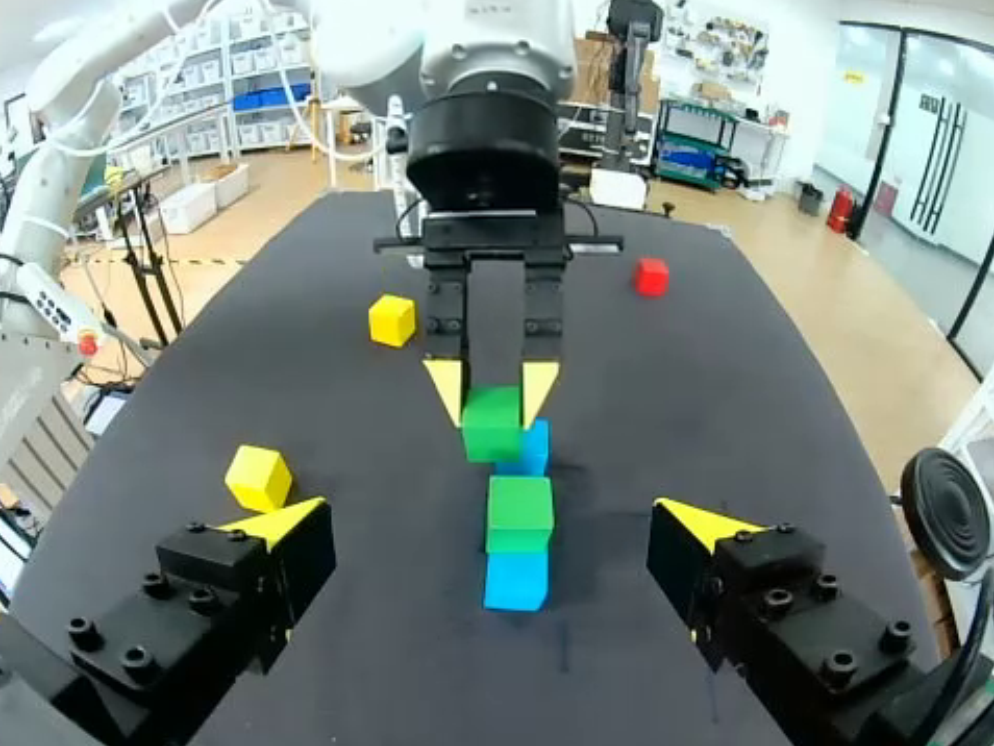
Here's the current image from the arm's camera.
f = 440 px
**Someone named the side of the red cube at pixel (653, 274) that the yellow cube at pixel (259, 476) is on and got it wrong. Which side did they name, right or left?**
Right

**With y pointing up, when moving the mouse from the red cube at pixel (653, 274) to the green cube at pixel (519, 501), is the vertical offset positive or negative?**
Negative

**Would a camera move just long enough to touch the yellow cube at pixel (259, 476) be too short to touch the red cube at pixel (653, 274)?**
Yes

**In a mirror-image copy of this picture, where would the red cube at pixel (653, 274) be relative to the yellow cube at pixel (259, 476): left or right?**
Left

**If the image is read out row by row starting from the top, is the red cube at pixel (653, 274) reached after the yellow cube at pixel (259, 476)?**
No

